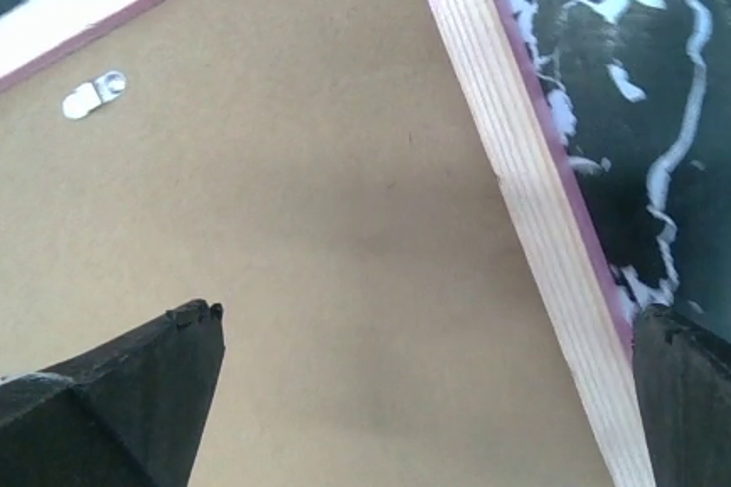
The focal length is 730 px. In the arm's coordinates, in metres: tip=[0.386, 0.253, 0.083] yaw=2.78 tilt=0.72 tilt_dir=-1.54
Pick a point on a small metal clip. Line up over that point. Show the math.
Small metal clip: at (103, 90)
Going straight down, the gripper lands at: (500, 248)
Error right in the image ≈ -0.127 m
Error up in the image ≈ 0.044 m
Image right, in the arm's axes = (cos(yaw), sin(yaw)) = (cos(2.78), sin(2.78)) = (-0.935, 0.354)
Image up, in the arm's axes = (-sin(yaw), cos(yaw)) = (-0.354, -0.935)
Move = error right × image right + error up × image up = -0.127 × (-0.935, 0.354) + 0.044 × (-0.354, -0.935) = (0.103, -0.086) m
Goal = tip + move = (0.386, 0.253) + (0.103, -0.086) = (0.489, 0.167) m
Length of the move = √(0.103² + (-0.086)²) = 0.134 m
Lined up to begin with (within 0.02 m)? 0.134 ≥ 0.02, so no
